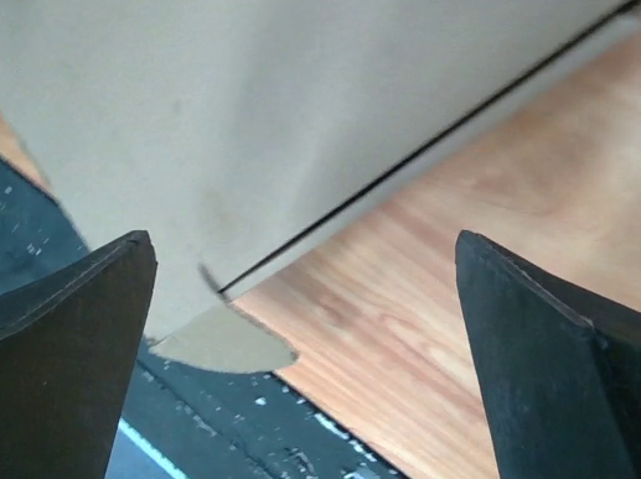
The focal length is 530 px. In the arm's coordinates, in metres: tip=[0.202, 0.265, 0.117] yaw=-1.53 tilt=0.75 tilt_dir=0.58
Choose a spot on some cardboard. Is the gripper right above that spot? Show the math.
Cardboard: pixel (231, 42)
Spot straight below the gripper: (346, 199)
Gap right in the picture ≈ -0.045 m
Gap up in the picture ≈ 0.055 m
Picture right, in the arm's axes = (cos(yaw), sin(yaw)) = (cos(-1.53), sin(-1.53)) = (0.041, -0.999)
Picture up, in the arm's axes = (-sin(yaw), cos(yaw)) = (0.999, 0.041)
Move = gap right * picture right + gap up * picture up = -0.045 * (0.041, -0.999) + 0.055 * (0.999, 0.041) = (0.053, 0.047) m
New position = tip + move = (0.202, 0.265) + (0.053, 0.047) = (0.255, 0.312) m
Distance to move = sqrt(0.053^2 + 0.047^2) = 0.071 m
Lined up (within 0.02 m)? 0.071 >= 0.02, so no
